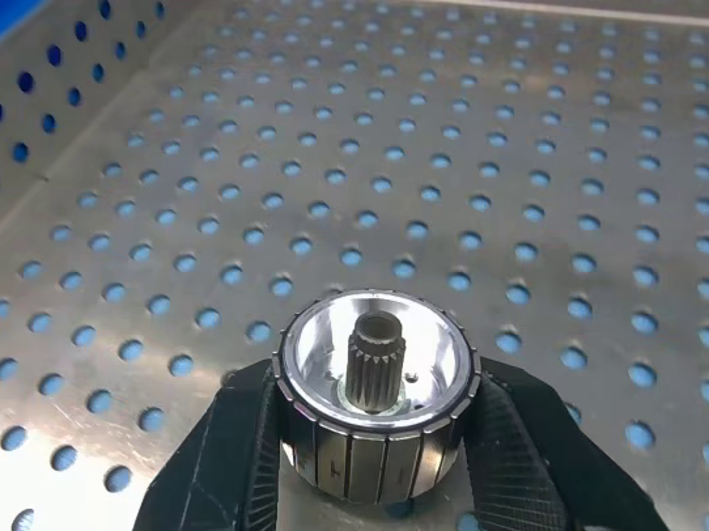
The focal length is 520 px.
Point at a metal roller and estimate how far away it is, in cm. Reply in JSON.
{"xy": [376, 394], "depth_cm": 9.0}
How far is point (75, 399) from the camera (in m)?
0.137
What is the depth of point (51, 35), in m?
0.185
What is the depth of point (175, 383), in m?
0.138
